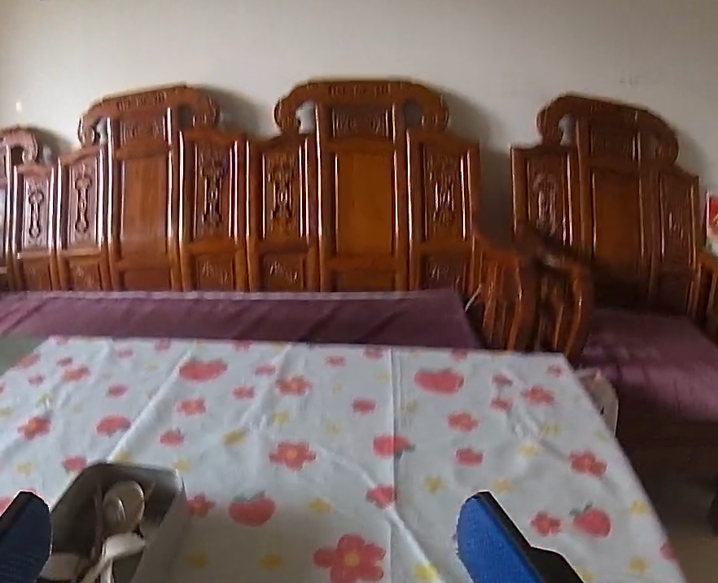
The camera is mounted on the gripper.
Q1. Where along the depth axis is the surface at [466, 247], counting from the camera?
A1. 147.1 centimeters

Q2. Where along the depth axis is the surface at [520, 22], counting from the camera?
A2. 137.4 centimeters

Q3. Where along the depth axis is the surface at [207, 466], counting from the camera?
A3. 55.2 centimeters

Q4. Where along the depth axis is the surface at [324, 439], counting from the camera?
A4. 61.8 centimeters

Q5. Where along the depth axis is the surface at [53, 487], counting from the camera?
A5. 48.2 centimeters

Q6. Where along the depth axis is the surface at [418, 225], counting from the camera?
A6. 147.5 centimeters

